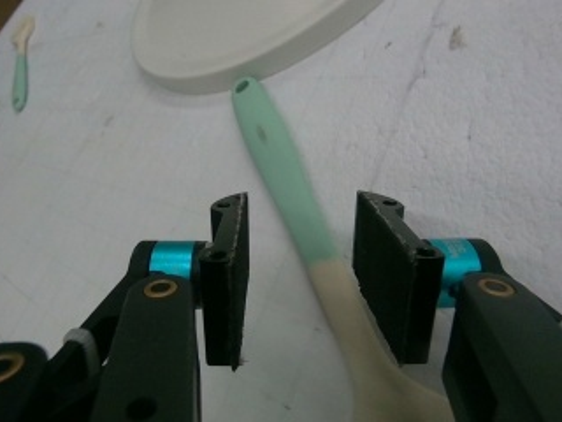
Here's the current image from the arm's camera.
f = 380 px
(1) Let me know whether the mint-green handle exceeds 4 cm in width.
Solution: no
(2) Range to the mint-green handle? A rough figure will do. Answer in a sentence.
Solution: The camera sees the mint-green handle at a depth of 15 cm.
